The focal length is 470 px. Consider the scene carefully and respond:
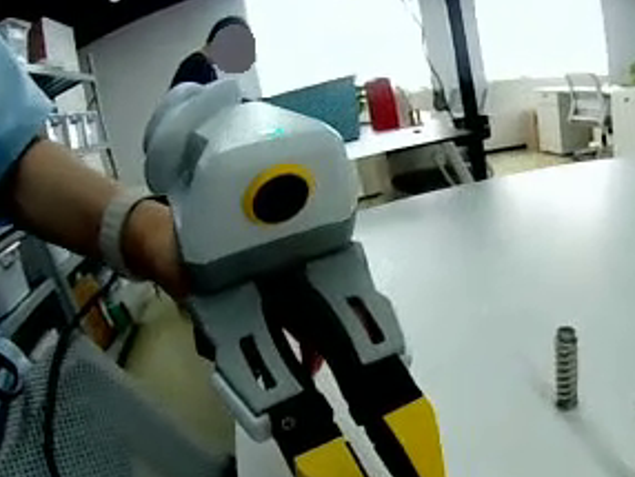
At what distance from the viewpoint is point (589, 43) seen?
4.29 meters

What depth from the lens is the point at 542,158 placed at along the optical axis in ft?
14.09

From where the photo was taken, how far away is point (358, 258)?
21.5cm

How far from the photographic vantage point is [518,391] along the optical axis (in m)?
0.29

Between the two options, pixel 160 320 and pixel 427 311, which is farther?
pixel 160 320

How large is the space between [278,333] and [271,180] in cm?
6.6

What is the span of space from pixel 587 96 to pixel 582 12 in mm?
1202

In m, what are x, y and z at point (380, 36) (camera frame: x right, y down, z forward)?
(0.487, -2.081, 4.495)

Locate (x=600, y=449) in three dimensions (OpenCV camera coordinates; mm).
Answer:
(164, 120, 218)

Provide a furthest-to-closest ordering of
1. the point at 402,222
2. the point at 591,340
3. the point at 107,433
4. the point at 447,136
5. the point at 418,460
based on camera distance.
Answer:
the point at 447,136 → the point at 402,222 → the point at 591,340 → the point at 107,433 → the point at 418,460

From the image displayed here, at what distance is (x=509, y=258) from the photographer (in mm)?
505

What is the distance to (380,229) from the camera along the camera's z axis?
731mm

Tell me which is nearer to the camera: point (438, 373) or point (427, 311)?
point (438, 373)

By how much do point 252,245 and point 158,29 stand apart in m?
5.03

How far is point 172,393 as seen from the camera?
7.091 feet

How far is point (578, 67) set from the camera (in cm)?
437.6

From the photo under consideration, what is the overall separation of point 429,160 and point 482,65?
2.13m

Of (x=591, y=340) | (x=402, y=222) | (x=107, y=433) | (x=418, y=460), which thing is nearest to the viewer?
(x=418, y=460)

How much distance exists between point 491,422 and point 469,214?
46.5 cm

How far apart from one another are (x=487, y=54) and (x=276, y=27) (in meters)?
2.15

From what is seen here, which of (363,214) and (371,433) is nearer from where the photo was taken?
(371,433)

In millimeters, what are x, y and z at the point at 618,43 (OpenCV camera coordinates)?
(2970, -2402, 4137)

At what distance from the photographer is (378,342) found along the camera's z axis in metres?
0.19
